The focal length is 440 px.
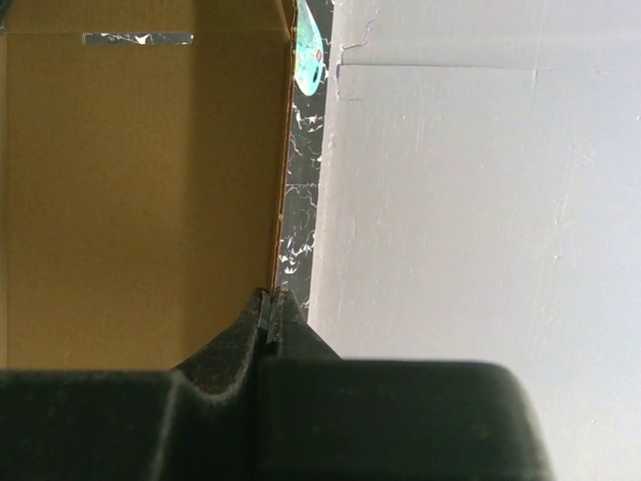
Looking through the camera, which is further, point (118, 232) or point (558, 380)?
point (558, 380)

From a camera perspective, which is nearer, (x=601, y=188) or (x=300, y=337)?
(x=300, y=337)

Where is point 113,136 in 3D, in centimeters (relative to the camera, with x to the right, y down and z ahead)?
(-8.6, -4.3, 17.4)

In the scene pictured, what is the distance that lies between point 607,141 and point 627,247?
0.384ft

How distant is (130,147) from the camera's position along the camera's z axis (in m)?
0.173

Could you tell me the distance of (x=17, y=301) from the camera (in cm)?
19.0

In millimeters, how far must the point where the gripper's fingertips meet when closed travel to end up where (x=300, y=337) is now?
54

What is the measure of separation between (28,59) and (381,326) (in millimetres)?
506

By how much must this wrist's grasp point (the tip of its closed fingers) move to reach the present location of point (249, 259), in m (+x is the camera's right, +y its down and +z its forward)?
(-0.011, -0.012, 0.019)

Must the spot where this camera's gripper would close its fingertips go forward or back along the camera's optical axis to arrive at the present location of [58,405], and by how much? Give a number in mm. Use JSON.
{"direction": "back", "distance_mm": 118}

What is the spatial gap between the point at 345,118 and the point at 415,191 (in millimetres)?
133

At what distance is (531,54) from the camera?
1.637 ft

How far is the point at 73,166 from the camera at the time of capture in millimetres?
179

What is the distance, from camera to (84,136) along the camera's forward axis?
6.97 inches

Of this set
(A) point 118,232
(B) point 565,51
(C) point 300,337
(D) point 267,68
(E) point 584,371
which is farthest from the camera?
(E) point 584,371

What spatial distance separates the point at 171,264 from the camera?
0.177m

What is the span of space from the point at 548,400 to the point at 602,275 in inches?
6.47

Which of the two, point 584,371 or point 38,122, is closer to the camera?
point 38,122

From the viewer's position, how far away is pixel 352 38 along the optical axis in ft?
1.839

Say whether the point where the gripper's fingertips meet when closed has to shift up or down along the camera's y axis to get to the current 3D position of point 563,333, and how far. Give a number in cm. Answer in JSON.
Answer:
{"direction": "down", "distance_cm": 9.0}

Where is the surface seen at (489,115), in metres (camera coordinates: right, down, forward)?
(0.197, -0.146, 0.522)

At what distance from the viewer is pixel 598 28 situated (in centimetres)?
47.6

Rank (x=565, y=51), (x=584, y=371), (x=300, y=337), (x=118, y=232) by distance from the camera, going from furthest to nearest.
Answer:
(x=584, y=371), (x=565, y=51), (x=118, y=232), (x=300, y=337)

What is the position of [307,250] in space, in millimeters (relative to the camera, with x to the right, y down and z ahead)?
(-17, 13, 569)

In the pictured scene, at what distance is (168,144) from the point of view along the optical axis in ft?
0.559

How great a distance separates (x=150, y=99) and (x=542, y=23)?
1.586 feet

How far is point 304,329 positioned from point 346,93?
1.700 ft
